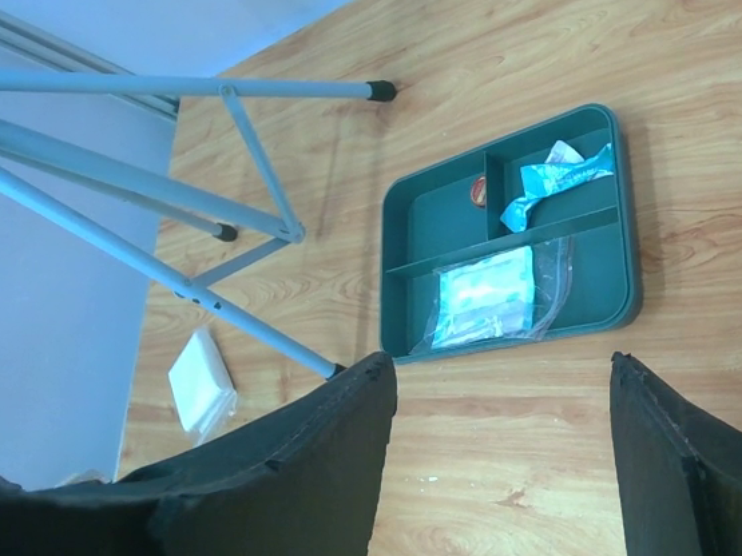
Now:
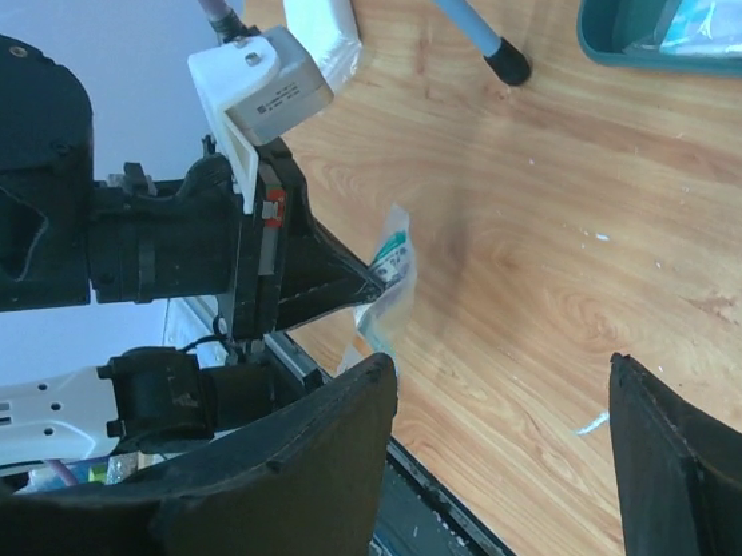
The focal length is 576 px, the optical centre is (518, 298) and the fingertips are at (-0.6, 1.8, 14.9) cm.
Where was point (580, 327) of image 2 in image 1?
[435, 554]
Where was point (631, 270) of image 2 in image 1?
[457, 495]
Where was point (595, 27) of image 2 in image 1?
[393, 343]
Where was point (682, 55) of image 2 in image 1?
[444, 347]
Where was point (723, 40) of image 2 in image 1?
[463, 333]
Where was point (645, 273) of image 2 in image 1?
[466, 494]
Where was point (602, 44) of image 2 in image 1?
[400, 352]
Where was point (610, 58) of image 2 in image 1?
[402, 359]
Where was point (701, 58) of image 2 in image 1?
[454, 346]
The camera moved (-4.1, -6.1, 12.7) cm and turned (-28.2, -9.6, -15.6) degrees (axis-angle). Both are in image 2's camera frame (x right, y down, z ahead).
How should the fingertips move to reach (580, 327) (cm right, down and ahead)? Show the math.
In image 1: (435, 554)
Lens distortion: small
Corrected for the turn = (435, 554) rotated by (28.2, 9.6, 15.6) degrees = (513, 241)
Parallax in y = 241 - 327 = -86 px
Pixels from centre = 241 - 298 = -57 px
Depth = (focal length * move down - pixels from centre * move ahead) / parallax = (576 * (-6.1) - (-57) * 12.7) / (-86) = (-3513.6 - (-723.9)) / (-86) = -2789.7 / (-86) = 32.4 cm
Right of the camera = (x - centre x) * depth / focal length = (580 - 518) * 32.4 / 576 = 3.5 cm
Down from the camera = (y - centre y) * depth / focal length = (327 - 298) * 32.4 / 576 = 1.6 cm
From the fingertips = (right, down, depth) - fingertips = (3.5, 1.6, 32.4) - (-0.6, 1.8, 14.9) = (4.1, -0.2, 17.5) cm
Between the fingers? no
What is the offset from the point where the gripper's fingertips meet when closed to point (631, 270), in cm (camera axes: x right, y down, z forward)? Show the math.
In image 1: (457, 495)
Lens distortion: small
Corrected for the turn = (457, 495) rotated by (28.2, 9.6, 15.6) degrees = (545, 196)
Parallax in x = 545 - 631 = -86 px
Pixels from centre = 545 - 518 = 27 px
Depth = (focal length * move right - pixels from centre * move ahead) / parallax = (576 * (-4.1) - 27 * 12.7) / (-86) = (-2361.6 - 342.9) / (-86) = -2704.5 / (-86) = 31.4 cm
Right of the camera = (x - centre x) * depth / focal length = (631 - 518) * 31.4 / 576 = 6.2 cm
Down from the camera = (y - centre y) * depth / focal length = (270 - 298) * 31.4 / 576 = -1.5 cm
From the fingertips = (right, down, depth) - fingertips = (6.2, -1.5, 31.4) - (-0.6, 1.8, 14.9) = (6.8, -3.3, 16.5) cm
Between the fingers? no
